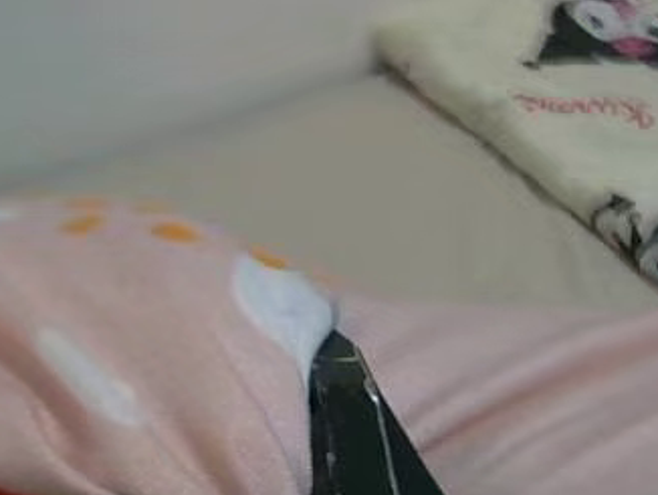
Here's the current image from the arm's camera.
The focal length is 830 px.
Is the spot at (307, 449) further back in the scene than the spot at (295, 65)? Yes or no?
no

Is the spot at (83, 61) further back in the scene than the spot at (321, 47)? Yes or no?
no

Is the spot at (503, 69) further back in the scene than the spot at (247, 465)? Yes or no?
yes

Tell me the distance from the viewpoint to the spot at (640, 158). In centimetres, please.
87.5

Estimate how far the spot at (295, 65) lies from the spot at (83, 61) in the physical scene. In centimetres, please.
27.0

